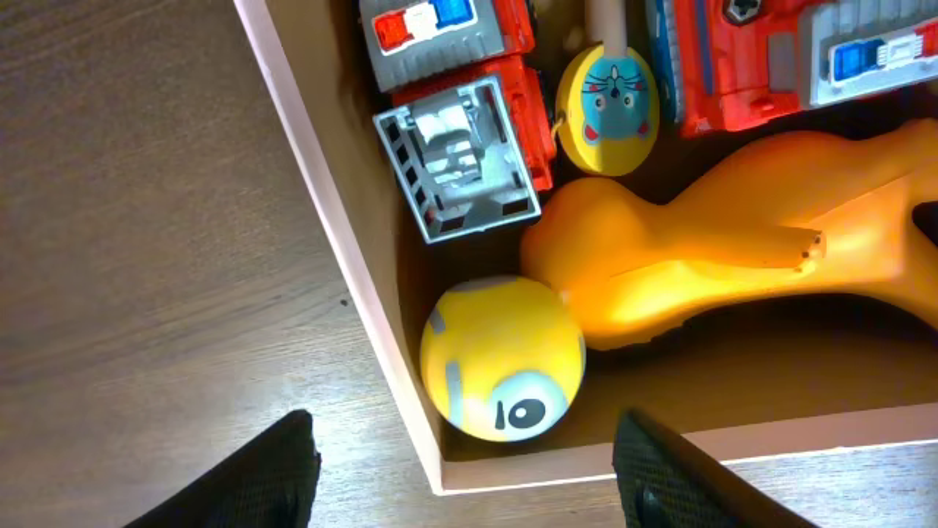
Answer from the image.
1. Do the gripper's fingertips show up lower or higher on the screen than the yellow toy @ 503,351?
Lower.
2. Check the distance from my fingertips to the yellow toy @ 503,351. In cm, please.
6.7 cm.
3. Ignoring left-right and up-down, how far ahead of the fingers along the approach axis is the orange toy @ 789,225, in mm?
72 mm.
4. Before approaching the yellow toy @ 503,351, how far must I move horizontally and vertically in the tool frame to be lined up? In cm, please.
1.2 cm to the right; 2.5 cm down.
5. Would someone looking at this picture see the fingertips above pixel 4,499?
Yes.
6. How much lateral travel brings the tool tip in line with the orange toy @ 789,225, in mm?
103 mm to the right.
